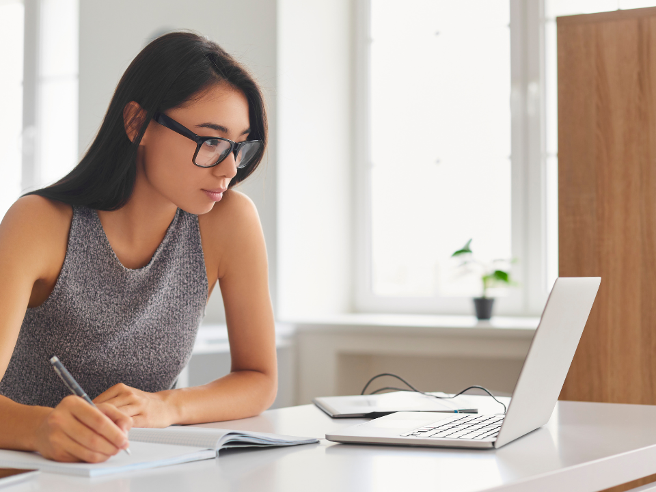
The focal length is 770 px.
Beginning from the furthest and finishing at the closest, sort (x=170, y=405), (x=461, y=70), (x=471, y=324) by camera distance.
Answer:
(x=461, y=70) → (x=471, y=324) → (x=170, y=405)

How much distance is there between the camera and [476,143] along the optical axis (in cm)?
295

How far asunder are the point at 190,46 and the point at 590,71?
3.92 ft

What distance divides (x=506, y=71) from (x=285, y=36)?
83 centimetres

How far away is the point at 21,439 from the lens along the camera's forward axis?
850 millimetres

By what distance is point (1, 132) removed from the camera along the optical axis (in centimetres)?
396

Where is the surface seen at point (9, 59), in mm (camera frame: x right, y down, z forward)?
(-1640, -960, 3960)

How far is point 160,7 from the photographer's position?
3.04 m

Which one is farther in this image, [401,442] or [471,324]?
[471,324]

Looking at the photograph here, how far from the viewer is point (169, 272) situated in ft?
4.74

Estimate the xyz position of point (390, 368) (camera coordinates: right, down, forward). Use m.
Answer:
(0.22, 0.44, 2.74)

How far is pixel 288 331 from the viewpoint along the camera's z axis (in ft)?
8.93

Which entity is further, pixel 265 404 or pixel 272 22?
pixel 272 22

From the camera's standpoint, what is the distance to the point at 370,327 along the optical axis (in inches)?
102

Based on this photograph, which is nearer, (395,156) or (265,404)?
(265,404)

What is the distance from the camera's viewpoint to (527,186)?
2816 millimetres

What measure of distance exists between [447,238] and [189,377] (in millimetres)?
1112

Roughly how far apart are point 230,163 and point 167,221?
0.24 metres

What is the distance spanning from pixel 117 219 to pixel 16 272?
283mm

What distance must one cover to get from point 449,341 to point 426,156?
89 cm

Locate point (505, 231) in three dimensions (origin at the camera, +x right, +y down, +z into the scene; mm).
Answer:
(658, -54, 2872)

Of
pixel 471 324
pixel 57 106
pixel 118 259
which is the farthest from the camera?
pixel 57 106

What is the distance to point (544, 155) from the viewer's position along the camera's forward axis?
2789 millimetres
